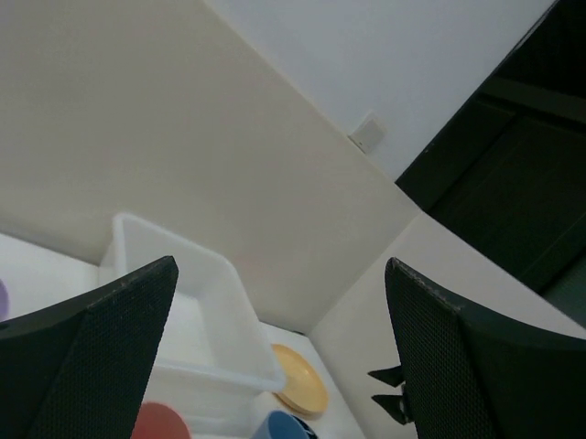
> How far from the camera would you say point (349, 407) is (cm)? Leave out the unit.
100.5
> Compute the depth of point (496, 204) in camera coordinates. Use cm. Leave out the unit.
269.3
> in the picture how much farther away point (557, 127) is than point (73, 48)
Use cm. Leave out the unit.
206.7
